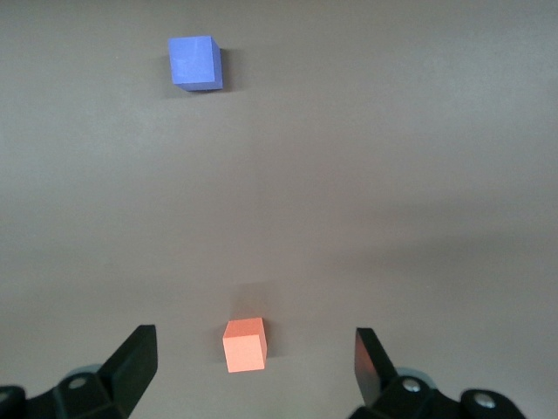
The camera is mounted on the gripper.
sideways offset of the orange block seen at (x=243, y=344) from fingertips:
4.7cm to the left.
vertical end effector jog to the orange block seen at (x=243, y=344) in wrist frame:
19.9cm down.
